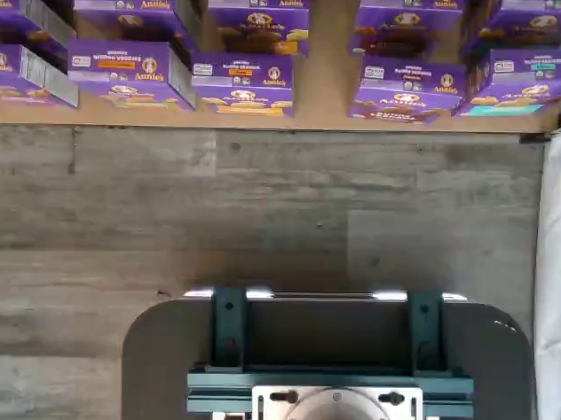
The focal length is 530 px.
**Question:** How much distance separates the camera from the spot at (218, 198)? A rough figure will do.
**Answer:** Approx. 99 centimetres.

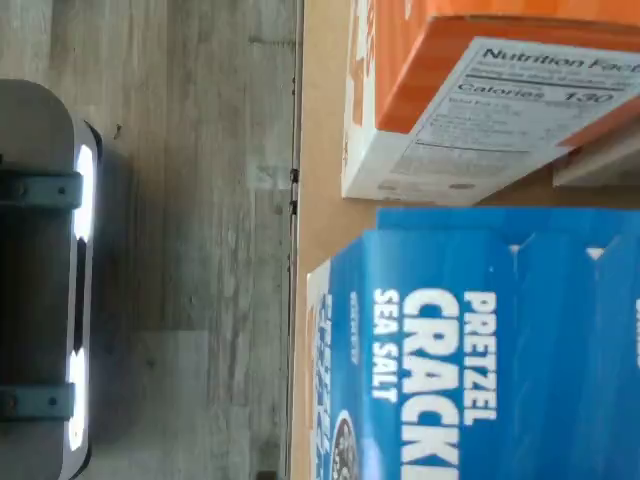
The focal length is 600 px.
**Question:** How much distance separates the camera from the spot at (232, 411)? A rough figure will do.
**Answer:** Approx. 101 centimetres.

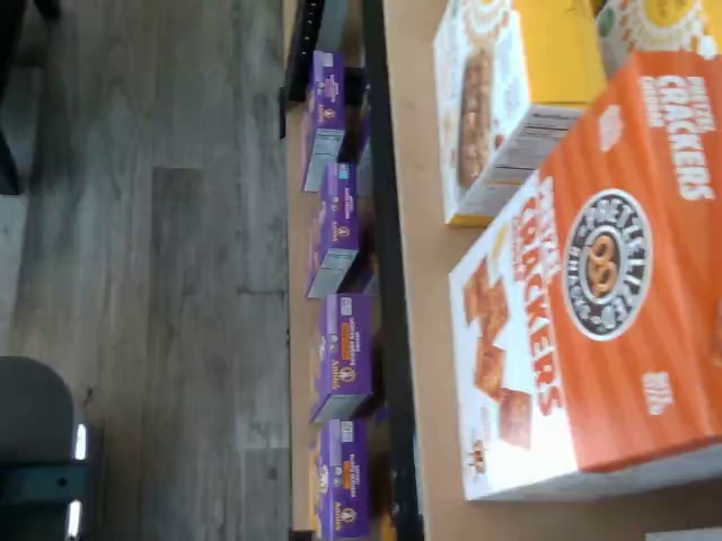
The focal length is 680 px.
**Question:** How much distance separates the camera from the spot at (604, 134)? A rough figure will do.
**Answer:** Approx. 26 centimetres.

